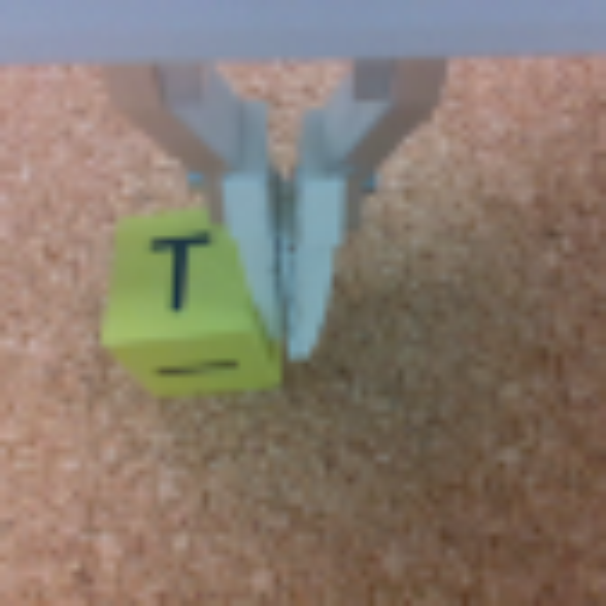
1. From the camera's point of view, which is nearer: the spot at (306,544) or the spot at (515,212)?
The spot at (306,544).
2. Less than 13 cm between the lens and the spot at (205,227)? Answer yes or no.
No.
3. What's the depth to the spot at (443,523)?
~17.2 cm.
